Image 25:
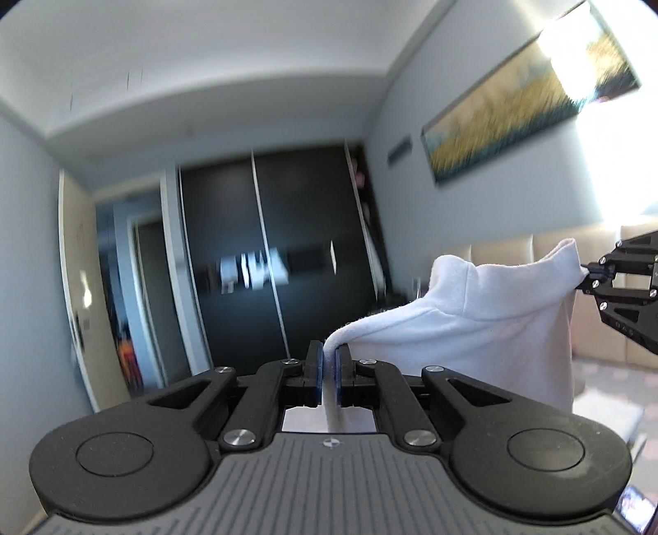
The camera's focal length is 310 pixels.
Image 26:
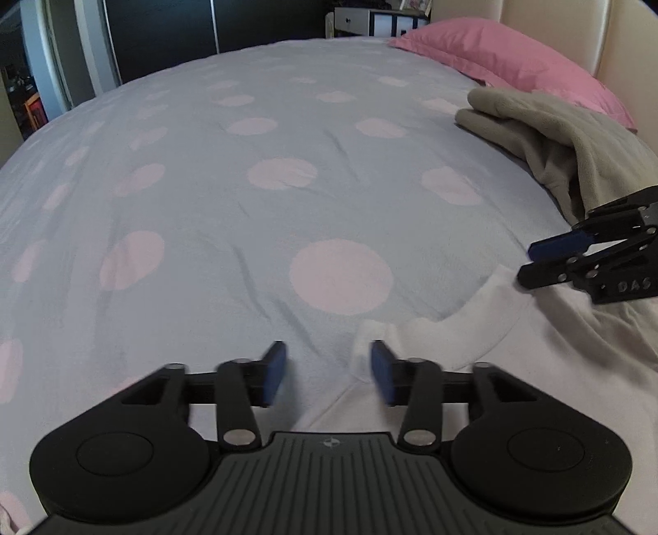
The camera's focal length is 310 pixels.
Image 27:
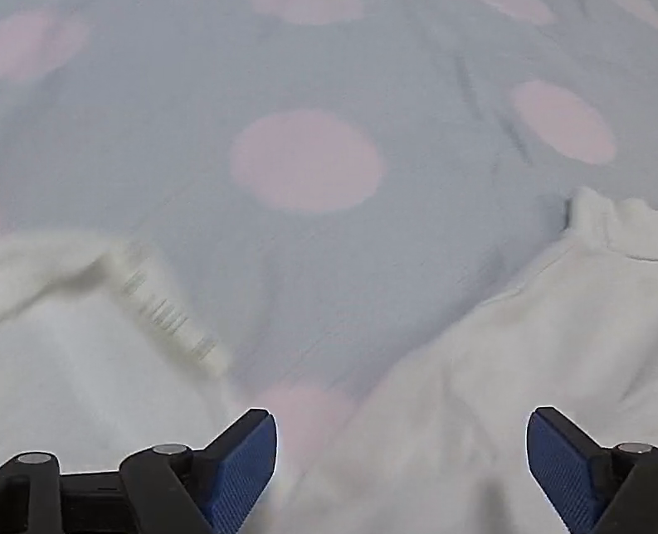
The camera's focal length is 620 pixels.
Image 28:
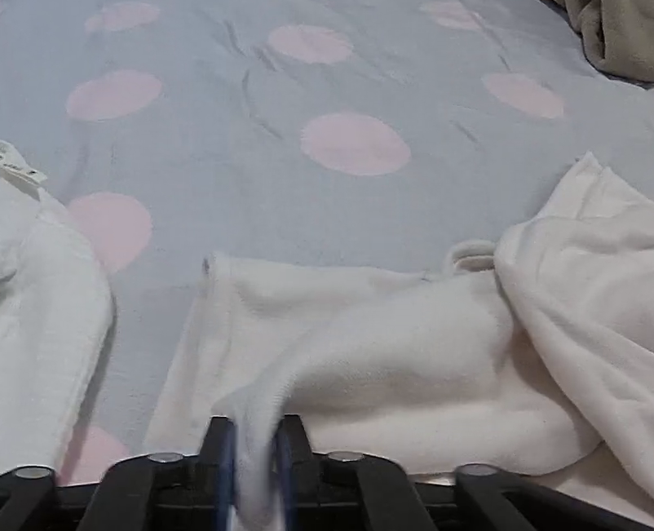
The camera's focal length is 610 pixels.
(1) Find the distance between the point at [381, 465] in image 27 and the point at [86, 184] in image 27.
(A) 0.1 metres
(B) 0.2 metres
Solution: (B)
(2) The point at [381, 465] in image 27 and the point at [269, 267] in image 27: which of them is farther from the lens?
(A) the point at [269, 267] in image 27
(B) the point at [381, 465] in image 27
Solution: (A)
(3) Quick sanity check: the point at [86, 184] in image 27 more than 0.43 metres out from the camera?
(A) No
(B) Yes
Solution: (A)
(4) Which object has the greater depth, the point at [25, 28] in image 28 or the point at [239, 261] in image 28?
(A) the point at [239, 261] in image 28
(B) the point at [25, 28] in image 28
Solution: (B)
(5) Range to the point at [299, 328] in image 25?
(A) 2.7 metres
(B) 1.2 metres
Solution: (A)
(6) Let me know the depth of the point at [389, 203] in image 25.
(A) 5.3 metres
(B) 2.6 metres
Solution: (B)
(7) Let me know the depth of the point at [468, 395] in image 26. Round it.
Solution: 0.1 metres
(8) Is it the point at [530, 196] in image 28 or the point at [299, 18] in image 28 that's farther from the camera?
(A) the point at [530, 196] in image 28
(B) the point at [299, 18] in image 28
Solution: (B)
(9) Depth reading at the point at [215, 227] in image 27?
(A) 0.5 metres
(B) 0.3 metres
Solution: (B)
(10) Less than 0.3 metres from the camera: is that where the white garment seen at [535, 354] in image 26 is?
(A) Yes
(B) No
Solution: (A)
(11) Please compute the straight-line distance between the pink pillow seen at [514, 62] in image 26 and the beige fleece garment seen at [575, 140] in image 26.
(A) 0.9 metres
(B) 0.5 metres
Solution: (B)
